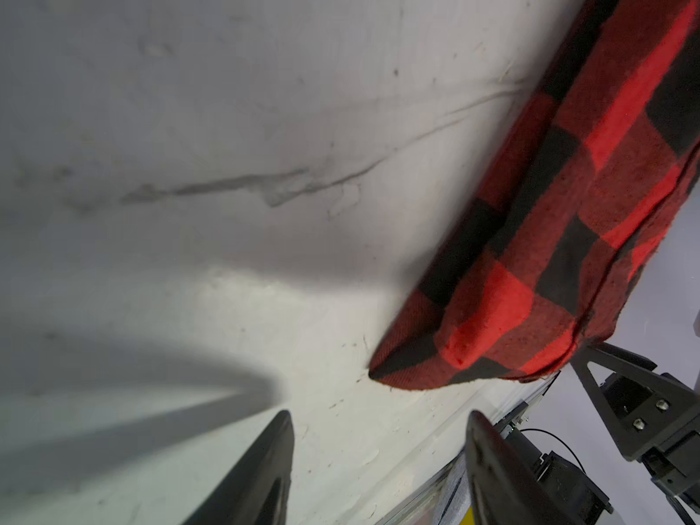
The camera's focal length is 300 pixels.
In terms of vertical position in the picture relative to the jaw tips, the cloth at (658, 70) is further up.
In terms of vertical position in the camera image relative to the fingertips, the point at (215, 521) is further down.
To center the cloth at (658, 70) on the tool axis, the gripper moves 83 mm to the right and 95 mm up.
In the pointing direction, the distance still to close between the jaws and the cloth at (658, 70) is 40 mm.
